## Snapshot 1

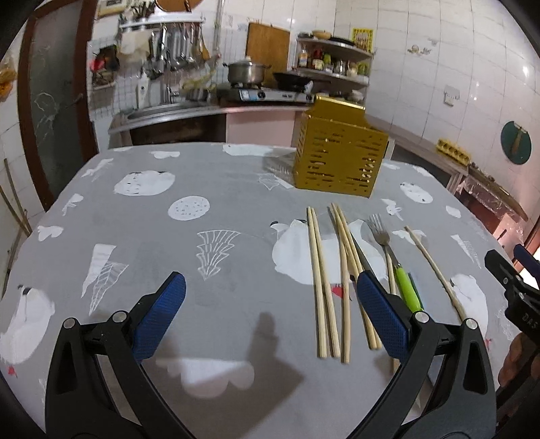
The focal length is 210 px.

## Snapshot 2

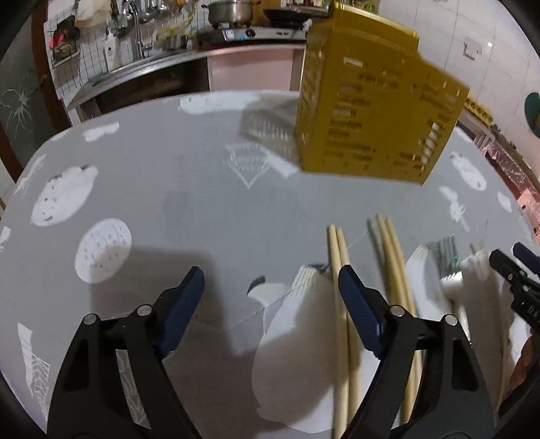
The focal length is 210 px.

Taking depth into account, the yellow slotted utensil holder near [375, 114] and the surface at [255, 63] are 1.027 m apart.
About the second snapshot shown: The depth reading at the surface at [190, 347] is 0.097 m.
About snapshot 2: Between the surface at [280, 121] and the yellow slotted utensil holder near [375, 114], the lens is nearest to the yellow slotted utensil holder near [375, 114].
